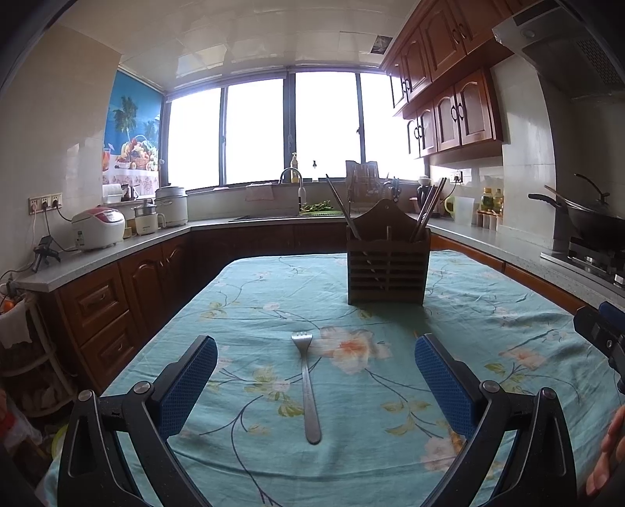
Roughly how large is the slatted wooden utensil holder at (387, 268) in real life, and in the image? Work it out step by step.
True size ≈ 19.6 cm
Edge pixels: (388, 199), (388, 301)
Size in pixels = 301 − 199 = 102 px
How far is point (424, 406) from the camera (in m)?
0.200
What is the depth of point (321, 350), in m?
0.312
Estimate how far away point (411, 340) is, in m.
0.320
